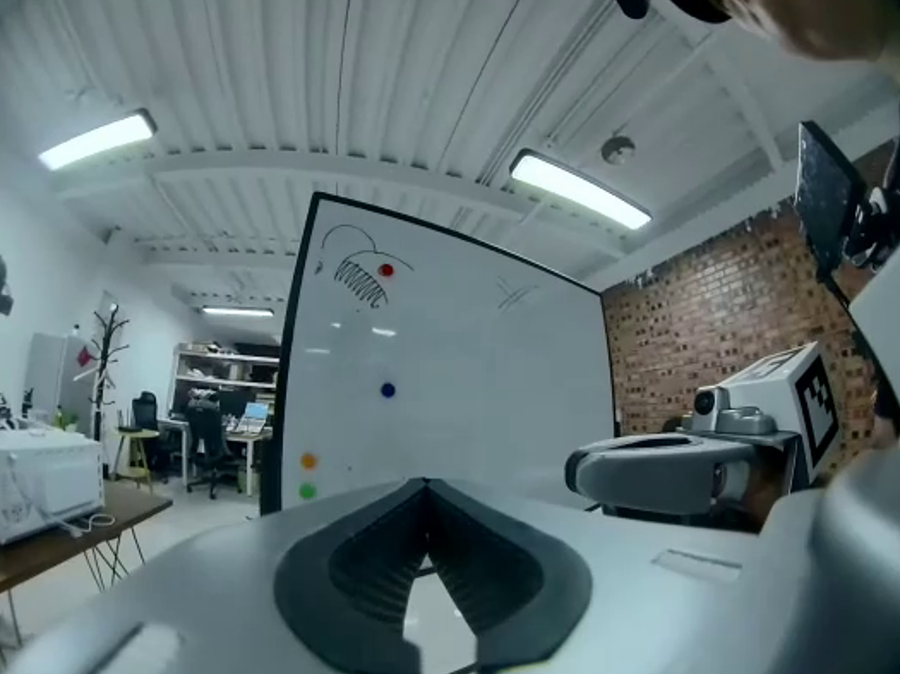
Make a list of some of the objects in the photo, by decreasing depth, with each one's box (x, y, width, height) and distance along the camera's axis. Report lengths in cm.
white shelving unit: [171, 346, 108, 57], 329.5 cm
laptop: [233, 403, 36, 31], 307.0 cm
black office chair: [187, 400, 56, 99], 233.1 cm
whiteboard: [264, 194, 350, 317], 59.0 cm

